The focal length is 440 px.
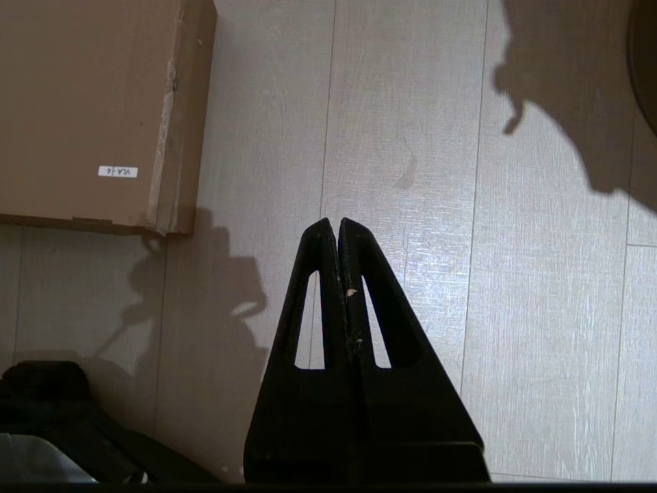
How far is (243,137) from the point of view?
0.55 metres

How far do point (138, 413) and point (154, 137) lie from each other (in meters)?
0.36

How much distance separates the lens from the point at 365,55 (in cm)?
54.9

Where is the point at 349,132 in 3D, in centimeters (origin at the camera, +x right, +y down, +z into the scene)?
(2.5, -14.2, 55.1)

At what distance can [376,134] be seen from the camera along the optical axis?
1.808 feet

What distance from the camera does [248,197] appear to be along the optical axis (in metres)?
0.55

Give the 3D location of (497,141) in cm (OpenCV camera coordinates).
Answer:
(20.7, -12.9, 55.4)

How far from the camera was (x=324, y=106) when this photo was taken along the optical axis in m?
0.55

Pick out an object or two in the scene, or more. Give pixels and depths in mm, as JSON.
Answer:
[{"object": "shoebox", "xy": [16, 102], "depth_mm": 435}]

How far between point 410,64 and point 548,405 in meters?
0.45

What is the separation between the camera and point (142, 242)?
56.0cm

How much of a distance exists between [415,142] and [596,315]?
1.006ft

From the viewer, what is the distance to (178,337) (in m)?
0.56

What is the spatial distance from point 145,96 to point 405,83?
30.7 cm

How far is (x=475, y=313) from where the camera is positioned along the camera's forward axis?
555 mm
